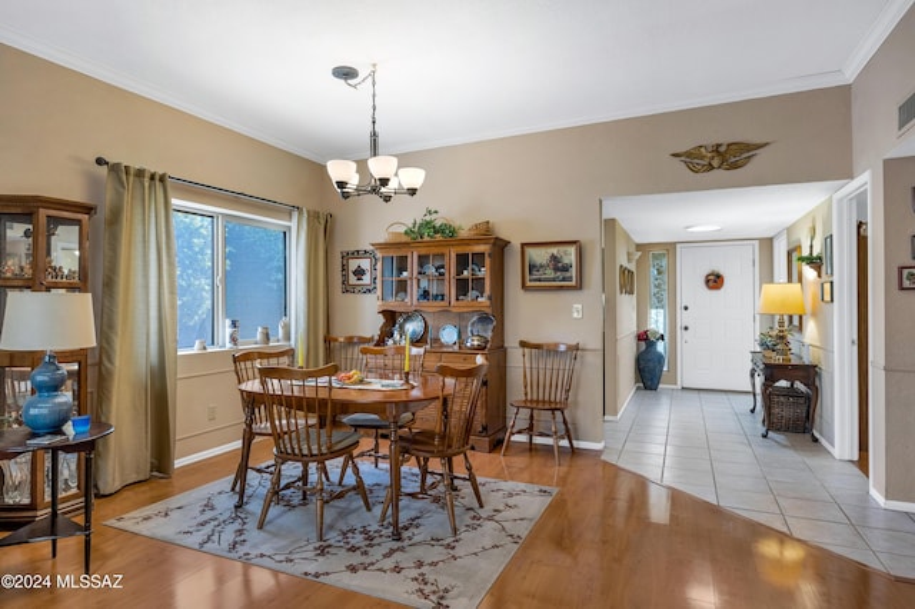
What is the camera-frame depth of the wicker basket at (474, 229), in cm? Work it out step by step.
Opposite edges: (459, 234), (492, 230)
Real size parallel to the image plane ≈ 31.2 cm
Size in the image = √((492 - 459)² + (234 - 230)²) = 33 px
Focal length ≈ 510 px
Distance = focal length · real size / size in the image = 510 · 31.2 / 33 = 482.2 cm
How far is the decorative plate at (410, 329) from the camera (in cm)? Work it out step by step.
Opposite edges: (412, 311), (412, 343)
Real size parallel to the image plane ≈ 31.6 cm
Size in the image = 343 - 311 = 32 px
Distance = focal length · real size / size in the image = 510 · 31.6 / 32 = 503.6 cm
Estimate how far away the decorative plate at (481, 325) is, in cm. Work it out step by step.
Opposite edges: (467, 325), (495, 325)
Real size parallel to the image plane ≈ 26.5 cm
Size in the image = 495 - 467 = 28 px
Distance = focal length · real size / size in the image = 510 · 26.5 / 28 = 482.7 cm
